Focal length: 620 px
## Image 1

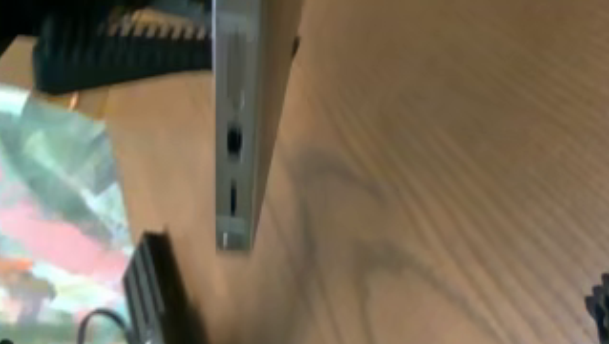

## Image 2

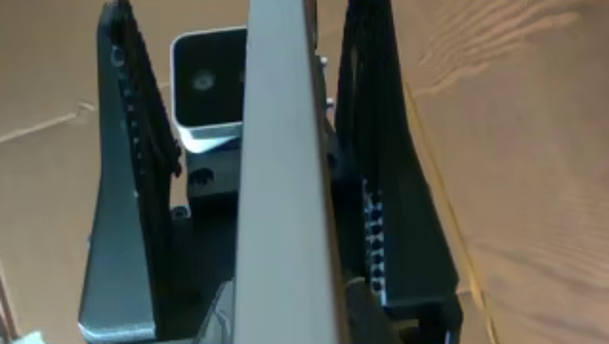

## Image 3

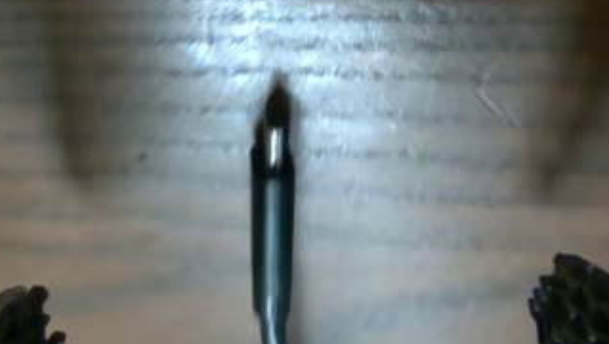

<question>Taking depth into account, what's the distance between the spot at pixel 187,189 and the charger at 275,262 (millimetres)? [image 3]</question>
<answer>roughly 21 millimeters</answer>
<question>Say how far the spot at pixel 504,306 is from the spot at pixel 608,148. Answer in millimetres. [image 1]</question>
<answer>About 75 millimeters, straight-line.</answer>
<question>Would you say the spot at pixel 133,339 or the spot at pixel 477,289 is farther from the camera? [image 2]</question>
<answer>the spot at pixel 477,289</answer>
